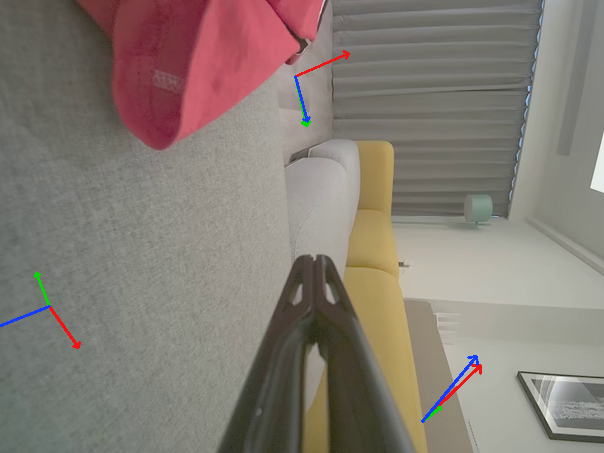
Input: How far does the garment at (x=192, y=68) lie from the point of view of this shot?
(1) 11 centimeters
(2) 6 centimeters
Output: 1
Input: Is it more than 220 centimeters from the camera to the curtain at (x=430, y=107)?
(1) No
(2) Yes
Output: 2
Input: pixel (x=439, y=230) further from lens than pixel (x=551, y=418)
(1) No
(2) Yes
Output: 2
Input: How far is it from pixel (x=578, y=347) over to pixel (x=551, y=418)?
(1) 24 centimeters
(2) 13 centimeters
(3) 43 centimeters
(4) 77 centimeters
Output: 4
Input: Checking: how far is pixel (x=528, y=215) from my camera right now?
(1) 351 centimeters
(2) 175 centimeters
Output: 1
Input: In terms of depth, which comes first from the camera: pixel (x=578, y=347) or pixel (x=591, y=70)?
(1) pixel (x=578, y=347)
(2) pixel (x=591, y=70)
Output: 1
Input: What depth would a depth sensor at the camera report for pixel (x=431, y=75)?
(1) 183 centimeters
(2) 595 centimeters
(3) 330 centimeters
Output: 3
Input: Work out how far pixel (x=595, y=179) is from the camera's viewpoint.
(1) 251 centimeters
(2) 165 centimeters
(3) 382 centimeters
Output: 1
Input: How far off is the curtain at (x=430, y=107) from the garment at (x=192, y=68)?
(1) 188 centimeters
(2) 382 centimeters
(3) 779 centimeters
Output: 2
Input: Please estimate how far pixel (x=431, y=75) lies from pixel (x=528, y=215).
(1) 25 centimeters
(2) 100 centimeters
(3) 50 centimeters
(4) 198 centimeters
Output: 4
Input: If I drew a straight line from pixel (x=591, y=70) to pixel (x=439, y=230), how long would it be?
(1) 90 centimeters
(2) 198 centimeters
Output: 2
